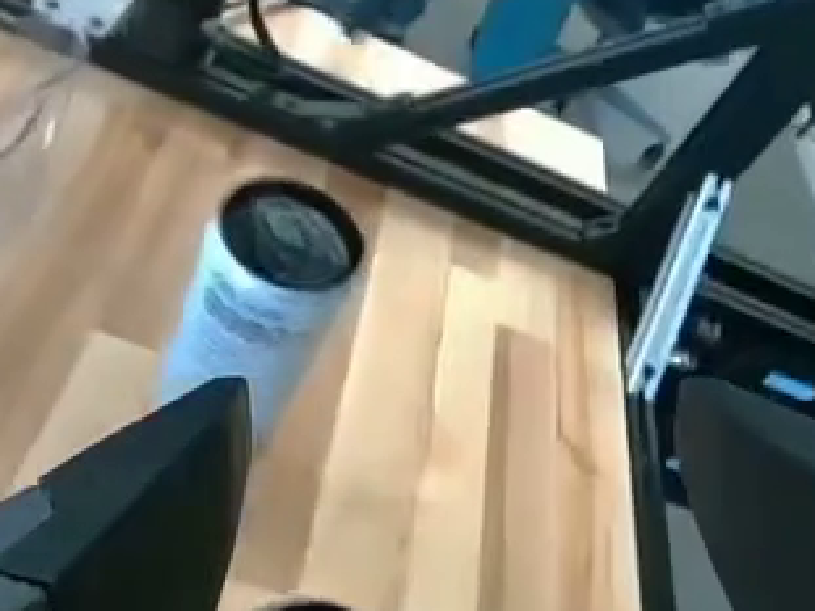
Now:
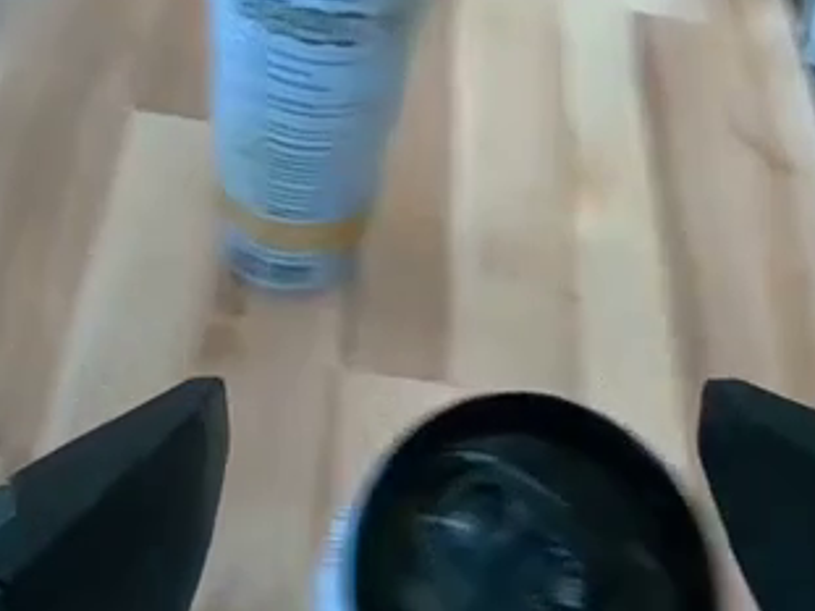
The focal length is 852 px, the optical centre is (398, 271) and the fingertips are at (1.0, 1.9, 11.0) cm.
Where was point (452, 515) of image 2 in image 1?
out of view
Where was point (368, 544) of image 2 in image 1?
out of view
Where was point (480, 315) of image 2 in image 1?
[330, 549]
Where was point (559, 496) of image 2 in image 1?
out of view
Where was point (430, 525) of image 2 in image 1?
out of view
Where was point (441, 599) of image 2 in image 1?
out of view
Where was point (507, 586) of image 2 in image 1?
out of view
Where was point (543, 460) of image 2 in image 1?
out of view
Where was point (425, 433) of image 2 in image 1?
out of view
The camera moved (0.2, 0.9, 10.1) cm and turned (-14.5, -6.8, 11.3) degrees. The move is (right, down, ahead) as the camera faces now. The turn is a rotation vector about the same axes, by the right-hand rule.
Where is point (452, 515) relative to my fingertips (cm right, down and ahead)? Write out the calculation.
Match in image 1: out of view, so can't triangulate
Estimated depth ≈ 12.1 cm
Right of the camera = (x − centre x) × depth / focal length = (452 − 398) × 12.1 / 852 = 0.8 cm
Down from the camera = (y − centre y) × depth / focal length = (515 − 271) × 12.1 / 852 = 3.5 cm
Offset = (right, down, depth) − fingertips = (0.8, 3.5, 12.1) − (1.0, 1.9, 11.0) = (-0.2, 1.6, 1.1) cm
Would the fingertips close on that exact spot? no
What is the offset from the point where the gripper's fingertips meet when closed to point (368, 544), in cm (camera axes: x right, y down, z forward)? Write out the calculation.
Match in image 1: out of view, so can't triangulate
Estimated depth ≈ 11.7 cm
Right of the camera = (x − centre x) × depth / focal length = (368 − 398) × 11.7 / 852 = -0.4 cm
Down from the camera = (y − centre y) × depth / focal length = (544 − 271) × 11.7 / 852 = 3.7 cm
Offset = (right, down, depth) − fingertips = (-0.4, 3.7, 11.7) − (1.0, 1.9, 11.0) = (-1.4, 1.8, 0.7) cm
Would the fingertips close on that exact spot? no
